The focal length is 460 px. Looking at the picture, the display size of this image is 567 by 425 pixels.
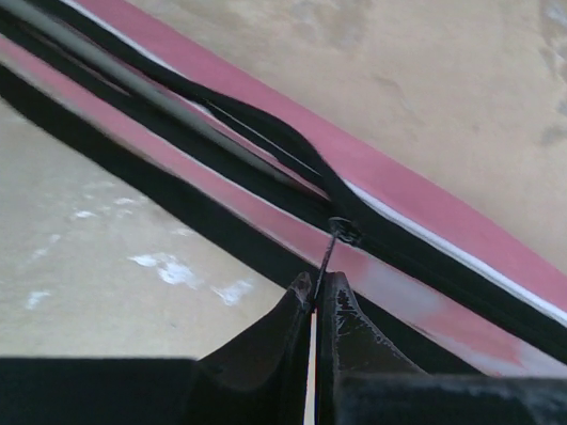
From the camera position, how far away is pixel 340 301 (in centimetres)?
11.7

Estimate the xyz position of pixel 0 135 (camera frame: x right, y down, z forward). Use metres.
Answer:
(-0.151, -0.042, 0.269)

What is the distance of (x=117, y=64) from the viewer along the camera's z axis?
25.4 cm

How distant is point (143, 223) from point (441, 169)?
0.189 metres

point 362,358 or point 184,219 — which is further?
point 184,219

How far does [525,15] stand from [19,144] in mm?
331

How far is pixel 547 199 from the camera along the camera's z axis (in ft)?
0.998

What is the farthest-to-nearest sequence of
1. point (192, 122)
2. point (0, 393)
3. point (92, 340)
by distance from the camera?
point (92, 340) → point (192, 122) → point (0, 393)

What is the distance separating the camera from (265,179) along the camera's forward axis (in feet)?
0.828

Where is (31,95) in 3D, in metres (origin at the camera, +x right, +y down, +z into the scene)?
(-0.134, -0.063, 0.265)

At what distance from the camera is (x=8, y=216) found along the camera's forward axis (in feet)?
0.886

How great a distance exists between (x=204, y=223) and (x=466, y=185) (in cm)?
17.2

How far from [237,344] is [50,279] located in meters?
0.216

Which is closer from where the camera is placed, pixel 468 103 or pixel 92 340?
pixel 92 340

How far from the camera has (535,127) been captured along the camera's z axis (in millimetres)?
302

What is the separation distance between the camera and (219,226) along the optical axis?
10.70 inches

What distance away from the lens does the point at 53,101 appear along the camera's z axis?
264 millimetres

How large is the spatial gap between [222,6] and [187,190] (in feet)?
0.369

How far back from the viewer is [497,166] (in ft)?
0.984

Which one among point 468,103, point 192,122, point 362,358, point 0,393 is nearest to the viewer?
point 0,393

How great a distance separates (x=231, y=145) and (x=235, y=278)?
8.1 cm

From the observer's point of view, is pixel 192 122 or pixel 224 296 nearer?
pixel 192 122

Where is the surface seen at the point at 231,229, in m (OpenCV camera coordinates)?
(-0.029, 0.009, 0.270)
